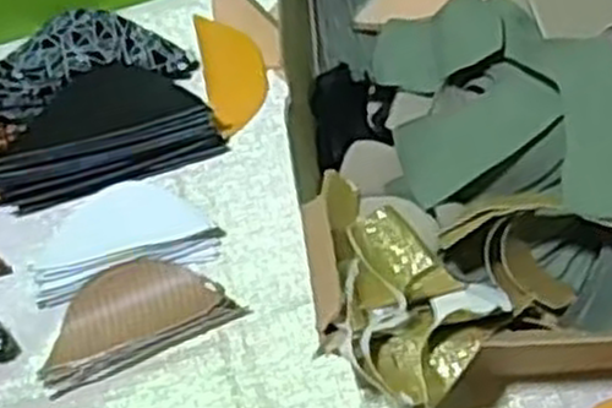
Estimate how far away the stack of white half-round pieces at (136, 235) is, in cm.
63.0
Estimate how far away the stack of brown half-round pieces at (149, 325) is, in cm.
60.7
